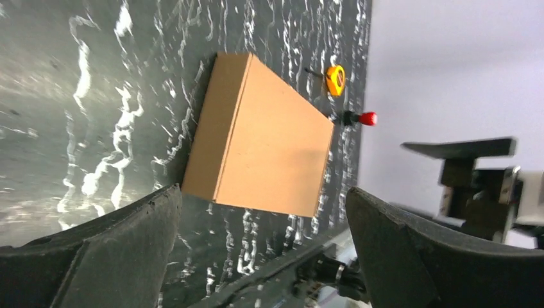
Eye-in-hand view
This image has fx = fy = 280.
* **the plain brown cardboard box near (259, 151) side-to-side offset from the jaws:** 0.7 centimetres left
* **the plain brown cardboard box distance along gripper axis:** 15.6 centimetres
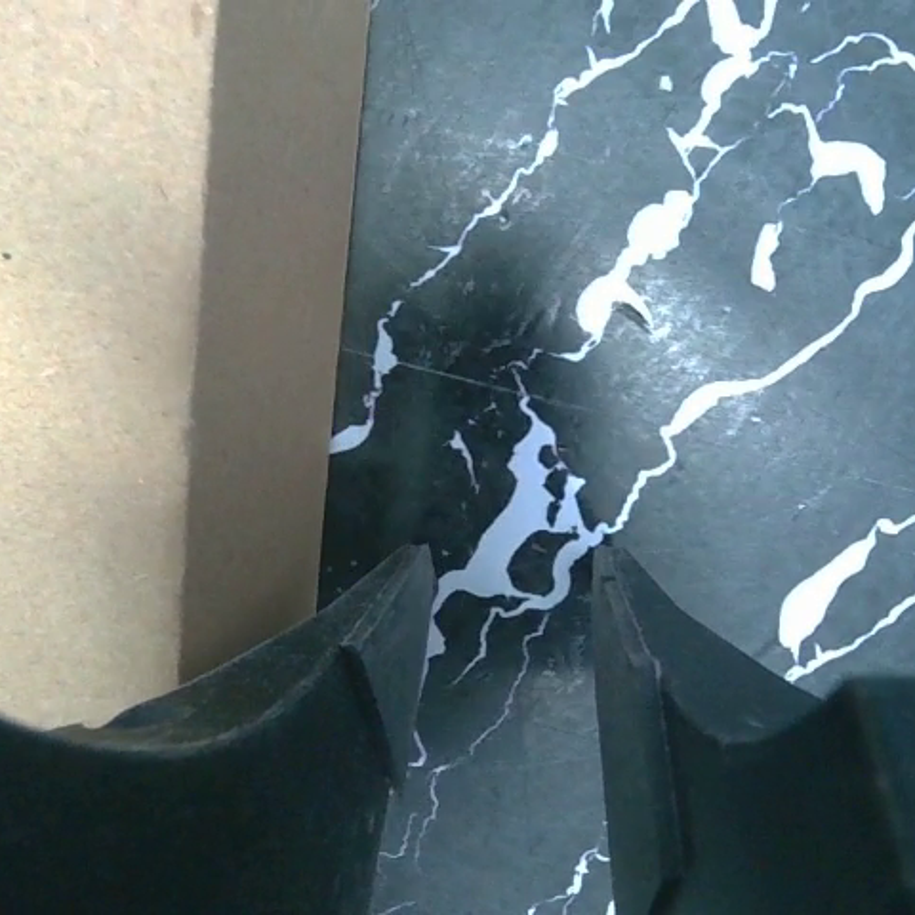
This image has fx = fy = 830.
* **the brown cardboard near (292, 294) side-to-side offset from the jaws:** 2.8 centimetres left
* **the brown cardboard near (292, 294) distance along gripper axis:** 1.2 centimetres
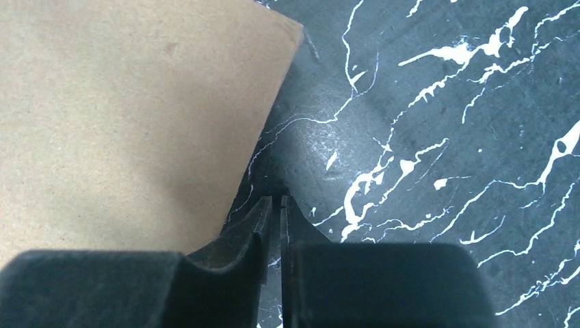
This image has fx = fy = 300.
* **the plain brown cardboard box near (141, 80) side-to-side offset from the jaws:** 6.0 centimetres left
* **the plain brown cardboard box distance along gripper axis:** 3.5 centimetres
